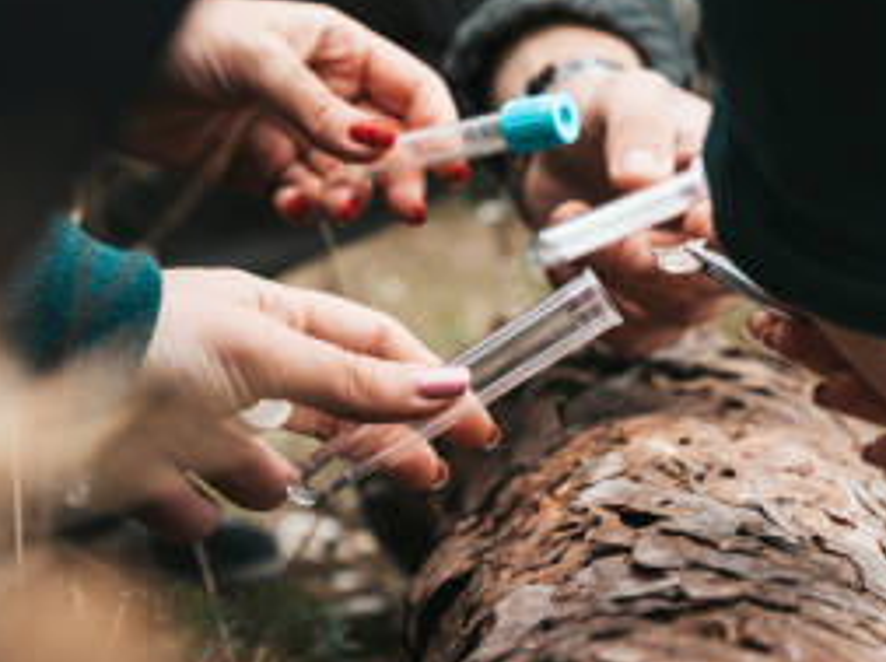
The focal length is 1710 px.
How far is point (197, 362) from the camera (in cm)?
48.9
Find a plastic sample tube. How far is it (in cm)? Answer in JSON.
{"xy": [485, 383], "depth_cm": 54.7}
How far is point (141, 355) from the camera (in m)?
0.485
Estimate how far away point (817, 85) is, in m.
0.365
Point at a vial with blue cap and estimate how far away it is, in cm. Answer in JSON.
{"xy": [488, 134], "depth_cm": 57.0}
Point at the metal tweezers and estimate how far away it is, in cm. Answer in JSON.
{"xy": [726, 274], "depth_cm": 50.5}
